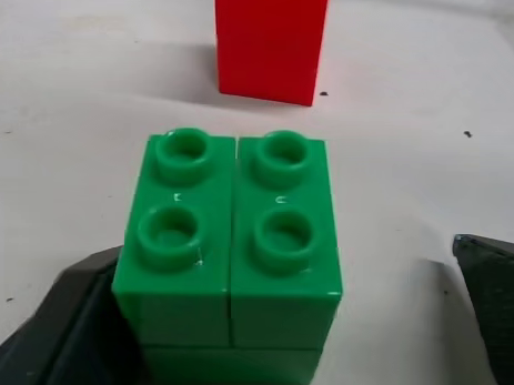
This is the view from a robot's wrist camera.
If the red cube at (270, 4) and the green cube at (171, 280) were lined up directly in front of the lens without changing how far each is from it, which would be at least partly hidden, the red cube at (270, 4) or the green cube at (171, 280)?
=> the red cube
When a scanner sweeps this picture from top to bottom, does it reach the green cube at (171, 280) earlier than the red cube at (270, 4)?
=> no
Which half of the photo would a careless crop have to discard to lose the green cube at (171, 280), left or right?
=> left
From this camera angle, which side of the green cube at (171, 280) should you avoid searching to find the red cube at (270, 4): left or right?
=> left
